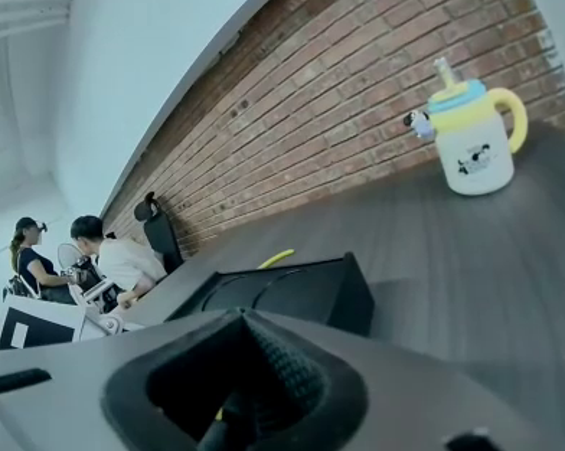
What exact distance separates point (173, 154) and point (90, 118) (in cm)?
91.8

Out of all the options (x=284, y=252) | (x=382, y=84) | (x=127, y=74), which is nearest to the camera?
(x=284, y=252)

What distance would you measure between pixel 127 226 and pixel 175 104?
5.937 feet

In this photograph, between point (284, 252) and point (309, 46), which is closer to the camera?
point (284, 252)

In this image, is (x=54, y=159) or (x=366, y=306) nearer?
(x=366, y=306)

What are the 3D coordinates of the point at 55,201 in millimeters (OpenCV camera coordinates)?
(-4182, -362, 2721)

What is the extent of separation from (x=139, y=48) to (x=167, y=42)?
0.23 meters

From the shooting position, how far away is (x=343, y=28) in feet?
1.68

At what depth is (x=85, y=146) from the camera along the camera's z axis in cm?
138.8

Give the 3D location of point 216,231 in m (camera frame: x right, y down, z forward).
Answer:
(-0.396, 0.039, 1.285)

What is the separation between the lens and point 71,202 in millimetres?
2578

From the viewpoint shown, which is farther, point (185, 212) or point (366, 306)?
point (185, 212)

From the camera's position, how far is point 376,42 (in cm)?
50.5

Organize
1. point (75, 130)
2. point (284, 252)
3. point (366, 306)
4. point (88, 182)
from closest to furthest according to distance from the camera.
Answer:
point (366, 306) → point (284, 252) → point (75, 130) → point (88, 182)

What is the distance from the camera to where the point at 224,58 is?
2.306 ft

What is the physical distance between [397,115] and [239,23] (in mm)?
596

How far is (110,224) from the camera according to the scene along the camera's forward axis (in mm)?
2372

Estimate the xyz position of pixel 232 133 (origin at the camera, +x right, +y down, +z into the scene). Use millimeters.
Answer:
(-209, -403, 880)

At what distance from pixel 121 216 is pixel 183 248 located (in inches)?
43.40

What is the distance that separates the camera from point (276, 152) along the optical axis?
33.15 inches

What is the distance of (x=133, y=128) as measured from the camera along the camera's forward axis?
0.98 meters

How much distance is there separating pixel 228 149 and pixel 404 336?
93.8 centimetres

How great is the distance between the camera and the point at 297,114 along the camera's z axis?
2.382 feet
